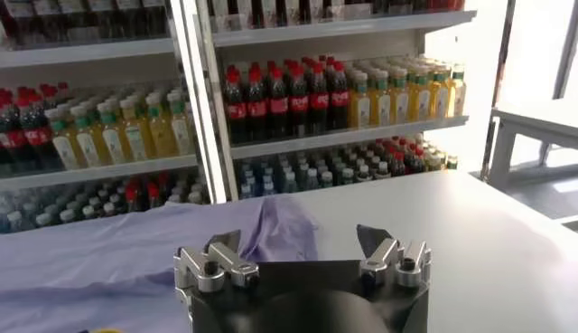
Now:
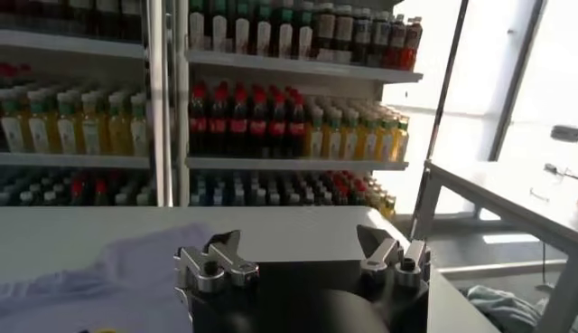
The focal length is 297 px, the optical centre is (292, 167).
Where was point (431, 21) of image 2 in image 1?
out of view
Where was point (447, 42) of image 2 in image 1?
out of view
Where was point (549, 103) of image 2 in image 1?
out of view
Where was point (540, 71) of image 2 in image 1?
out of view
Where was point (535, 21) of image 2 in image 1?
out of view
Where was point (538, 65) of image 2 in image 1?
out of view
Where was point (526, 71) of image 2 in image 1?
out of view
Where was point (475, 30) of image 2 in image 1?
out of view
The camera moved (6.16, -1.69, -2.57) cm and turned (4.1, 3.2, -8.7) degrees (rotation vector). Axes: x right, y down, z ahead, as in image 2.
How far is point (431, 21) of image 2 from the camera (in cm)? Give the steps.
Match in image 1: out of view, so can't triangulate
Depth by eye: about 143.9 cm
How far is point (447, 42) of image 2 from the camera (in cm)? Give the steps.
Match in image 1: out of view, so can't triangulate
Depth by eye: about 148.9 cm
